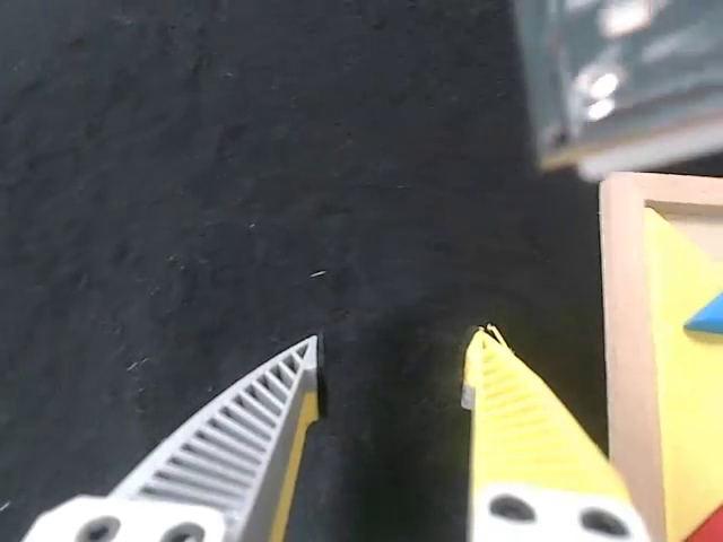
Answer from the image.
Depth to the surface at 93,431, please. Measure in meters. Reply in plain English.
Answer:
That's 0.149 metres.
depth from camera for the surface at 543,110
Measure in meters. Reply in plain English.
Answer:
0.180 metres.
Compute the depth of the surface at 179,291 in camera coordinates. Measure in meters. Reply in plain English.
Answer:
I'd estimate 0.163 metres.
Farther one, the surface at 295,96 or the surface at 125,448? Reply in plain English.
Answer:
That would be the surface at 295,96.
